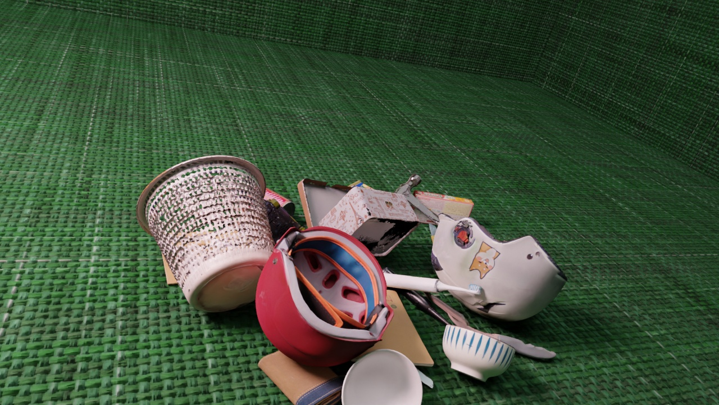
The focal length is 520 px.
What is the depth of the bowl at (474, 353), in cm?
84.5
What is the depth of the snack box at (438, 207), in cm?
130.7
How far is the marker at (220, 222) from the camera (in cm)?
107.0
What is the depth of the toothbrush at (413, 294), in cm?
99.0
